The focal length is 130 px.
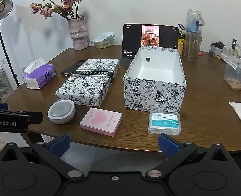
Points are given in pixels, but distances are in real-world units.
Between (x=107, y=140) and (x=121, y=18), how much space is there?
815 millimetres

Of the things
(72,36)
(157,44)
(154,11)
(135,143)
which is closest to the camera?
(135,143)

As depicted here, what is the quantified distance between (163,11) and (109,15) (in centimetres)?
36.5

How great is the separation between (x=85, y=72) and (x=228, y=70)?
2.017 ft

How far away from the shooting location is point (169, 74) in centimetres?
53.9

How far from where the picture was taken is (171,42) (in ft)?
2.02

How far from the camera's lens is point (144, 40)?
0.65 metres

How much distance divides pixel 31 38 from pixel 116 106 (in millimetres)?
1187

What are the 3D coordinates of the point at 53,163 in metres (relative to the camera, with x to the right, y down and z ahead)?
(-0.035, 0.034, 0.059)

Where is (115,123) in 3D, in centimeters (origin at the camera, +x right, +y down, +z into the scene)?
(-1.3, 6.2, 33.4)

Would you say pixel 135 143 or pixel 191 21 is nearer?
pixel 135 143

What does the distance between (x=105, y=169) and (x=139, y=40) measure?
875 mm

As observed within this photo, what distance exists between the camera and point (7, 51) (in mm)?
1157

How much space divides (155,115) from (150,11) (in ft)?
2.44

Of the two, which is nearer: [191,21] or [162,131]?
[162,131]

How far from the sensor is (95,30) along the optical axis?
2.970 ft

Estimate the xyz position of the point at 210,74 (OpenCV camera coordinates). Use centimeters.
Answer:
(43.2, -11.7, 55.2)

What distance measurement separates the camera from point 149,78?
1.721 feet

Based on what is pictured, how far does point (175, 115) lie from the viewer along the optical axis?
328 mm

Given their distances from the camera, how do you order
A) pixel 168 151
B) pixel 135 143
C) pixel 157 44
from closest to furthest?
pixel 168 151, pixel 135 143, pixel 157 44

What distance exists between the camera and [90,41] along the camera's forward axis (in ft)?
3.16

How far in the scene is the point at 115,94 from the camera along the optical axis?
0.46m

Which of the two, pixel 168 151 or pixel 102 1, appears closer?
pixel 168 151
